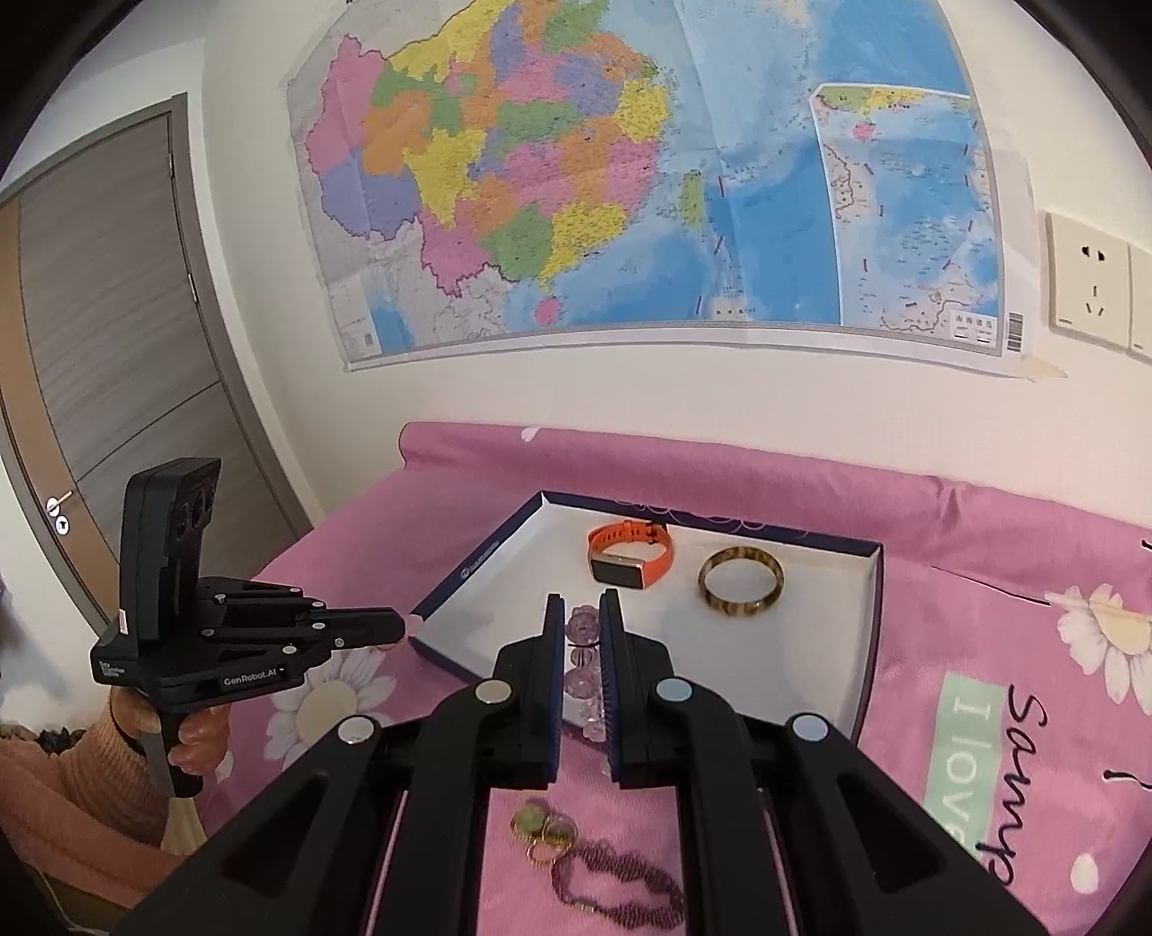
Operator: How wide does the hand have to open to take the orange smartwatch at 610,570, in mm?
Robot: 64 mm
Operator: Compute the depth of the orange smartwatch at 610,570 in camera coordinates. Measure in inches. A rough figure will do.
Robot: 13 in
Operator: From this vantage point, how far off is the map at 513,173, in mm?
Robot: 342 mm
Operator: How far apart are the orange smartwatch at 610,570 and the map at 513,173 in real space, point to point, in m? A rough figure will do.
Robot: 0.38 m
